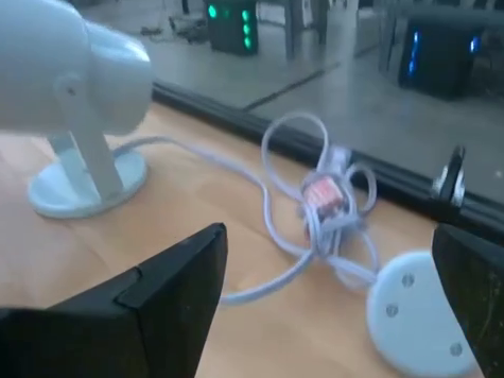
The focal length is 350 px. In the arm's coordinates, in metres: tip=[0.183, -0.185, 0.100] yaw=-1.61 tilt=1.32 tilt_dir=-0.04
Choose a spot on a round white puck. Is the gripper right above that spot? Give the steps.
Round white puck: at (411, 308)
Spot straight below the gripper: below the picture
Error right in the picture ≈ 0.055 m
Error up in the picture ≈ 0.044 m
Picture right, in the arm's axes = (cos(yaw), sin(yaw)) = (cos(-1.61), sin(-1.61)) = (-0.039, -0.999)
Picture up, in the arm's axes = (-sin(yaw), cos(yaw)) = (0.999, -0.039)
Move = error right × picture right + error up × picture up = 0.055 × (-0.039, -0.999) + 0.044 × (0.999, -0.039) = (0.042, -0.057) m
New position = tip + move = (0.183, -0.185) + (0.042, -0.057) = (0.225, -0.242) m
Length of the move = √(0.042² + (-0.057)²) = 0.071 m
Lined up (within 0.02 m)? 0.071 ≥ 0.02, so no
